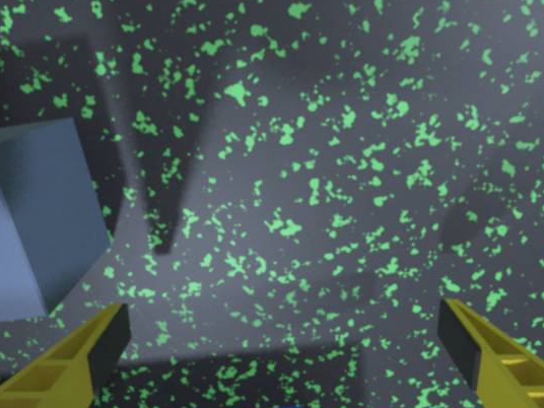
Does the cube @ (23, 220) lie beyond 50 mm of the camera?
yes

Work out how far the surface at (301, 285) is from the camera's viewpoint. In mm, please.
approximately 142 mm

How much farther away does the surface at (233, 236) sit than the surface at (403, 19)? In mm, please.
approximately 22 mm

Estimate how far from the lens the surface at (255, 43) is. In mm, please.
approximately 117 mm

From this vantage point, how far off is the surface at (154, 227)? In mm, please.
approximately 136 mm

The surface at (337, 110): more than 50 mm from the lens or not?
yes

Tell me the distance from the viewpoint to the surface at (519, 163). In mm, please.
approximately 127 mm

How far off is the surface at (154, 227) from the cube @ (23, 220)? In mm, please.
approximately 43 mm

